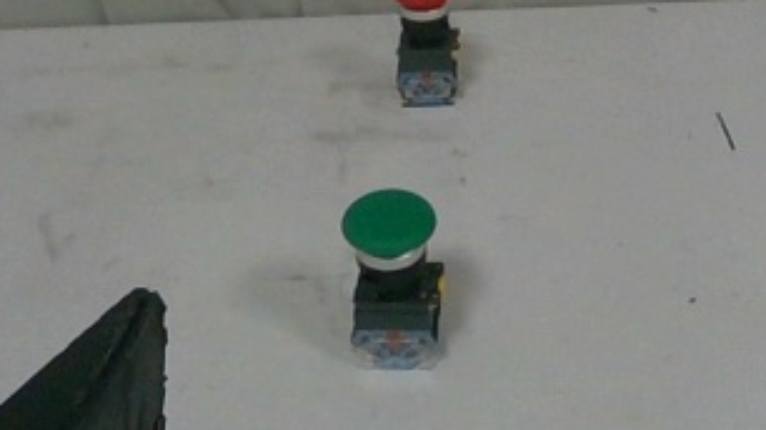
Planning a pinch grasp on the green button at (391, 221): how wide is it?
36 millimeters.
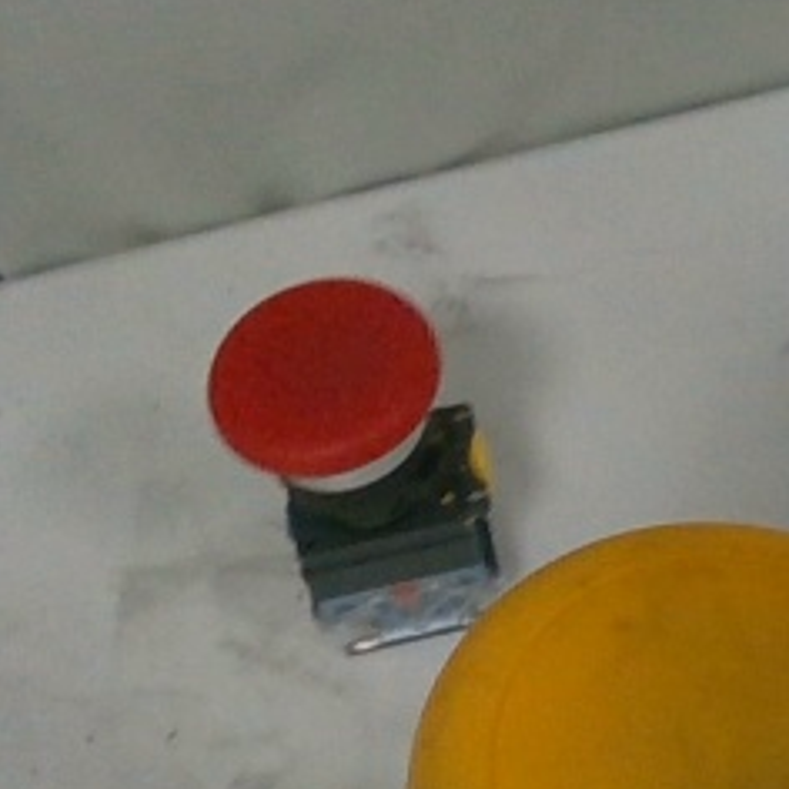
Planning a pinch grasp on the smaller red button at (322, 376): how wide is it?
37 millimeters.
